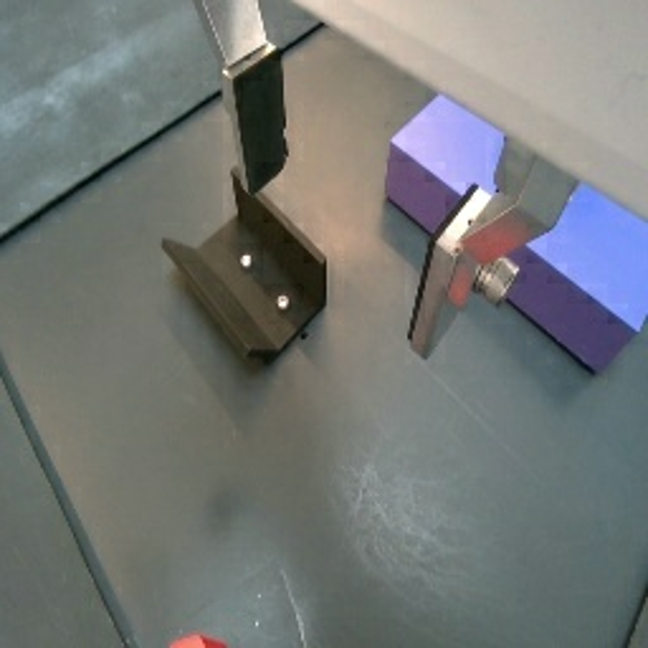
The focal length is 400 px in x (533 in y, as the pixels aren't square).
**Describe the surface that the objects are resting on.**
They rest on a flat, dark grey surface with some pale scratches and straight seams.

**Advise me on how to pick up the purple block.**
Grip it squarely across its two long, flat sides so it doesn't twist.

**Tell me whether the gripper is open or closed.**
The gripper is open, with a clear gap between its two fingers.

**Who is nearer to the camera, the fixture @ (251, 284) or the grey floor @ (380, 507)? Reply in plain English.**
Going with the grey floor.

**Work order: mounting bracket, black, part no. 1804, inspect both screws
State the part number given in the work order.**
Part no. 1804

